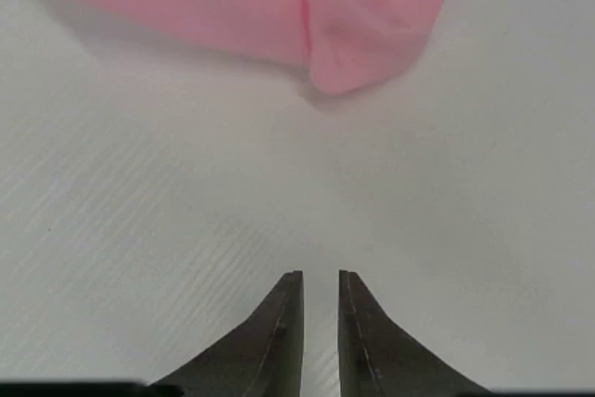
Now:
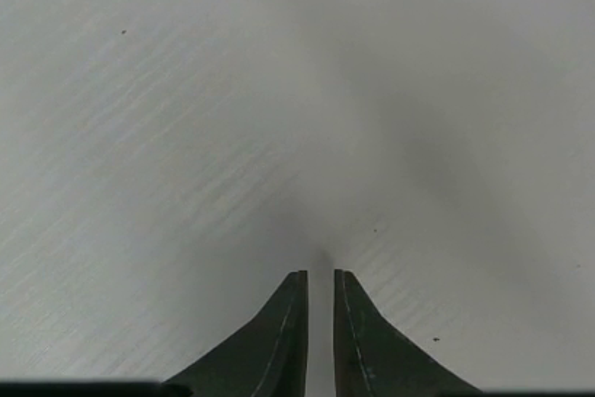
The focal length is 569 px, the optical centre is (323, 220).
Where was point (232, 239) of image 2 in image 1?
[137, 355]
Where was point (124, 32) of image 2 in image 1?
[47, 232]
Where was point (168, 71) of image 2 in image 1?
[79, 252]
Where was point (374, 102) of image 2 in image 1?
[220, 246]
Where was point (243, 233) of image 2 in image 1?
[144, 350]
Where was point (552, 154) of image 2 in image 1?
[346, 258]
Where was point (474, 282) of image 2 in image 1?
[306, 355]
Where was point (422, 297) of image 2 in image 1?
hidden
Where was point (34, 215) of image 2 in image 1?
[2, 364]
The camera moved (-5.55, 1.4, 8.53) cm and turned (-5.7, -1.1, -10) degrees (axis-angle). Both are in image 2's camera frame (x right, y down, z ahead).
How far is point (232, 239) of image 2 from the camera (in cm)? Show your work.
Match in image 1: (137, 355)
Lens distortion: small
Without the rotation = (137, 355) rotated by (5.7, 1.1, 10) degrees = (136, 264)
Parallax in x = 136 - 232 = -96 px
Pixels from centre = 136 - 323 = -187 px
Depth = (focal length * move right - pixels from centre * move ahead) / parallax = (569 * (-5.55) - (-187) * 8.53) / (-96) = (-3157.95 - (-1595.11)) / (-96) = -1562.84 / (-96) = 16.3 cm
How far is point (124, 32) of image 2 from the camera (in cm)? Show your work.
Match in image 1: (47, 232)
Lens distortion: small
Without the rotation = (47, 232) rotated by (5.7, 1.1, 10) degrees = (65, 129)
Parallax in y = 129 - 32 = 97 px
Pixels from centre = 129 - 220 = -91 px
Depth = (focal length * move down - pixels from centre * move ahead) / parallax = (569 * 1.4 - (-91) * 8.53) / 97 = (796.6 - (-776.23)) / 97 = 1572.83 / 97 = 16.2 cm
